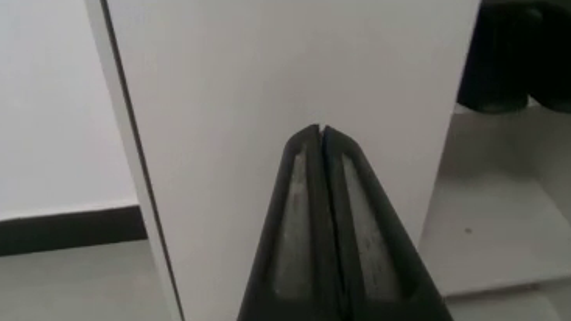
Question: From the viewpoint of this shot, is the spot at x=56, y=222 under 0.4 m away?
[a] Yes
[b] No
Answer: [b]

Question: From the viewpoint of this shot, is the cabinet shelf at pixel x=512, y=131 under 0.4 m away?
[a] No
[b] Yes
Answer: [a]

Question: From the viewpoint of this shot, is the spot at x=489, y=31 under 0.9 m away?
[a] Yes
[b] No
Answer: [a]

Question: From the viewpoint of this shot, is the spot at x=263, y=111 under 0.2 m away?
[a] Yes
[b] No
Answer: [b]

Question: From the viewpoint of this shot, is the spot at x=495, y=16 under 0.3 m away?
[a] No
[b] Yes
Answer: [a]

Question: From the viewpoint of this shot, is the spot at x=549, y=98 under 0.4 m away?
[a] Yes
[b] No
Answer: [b]

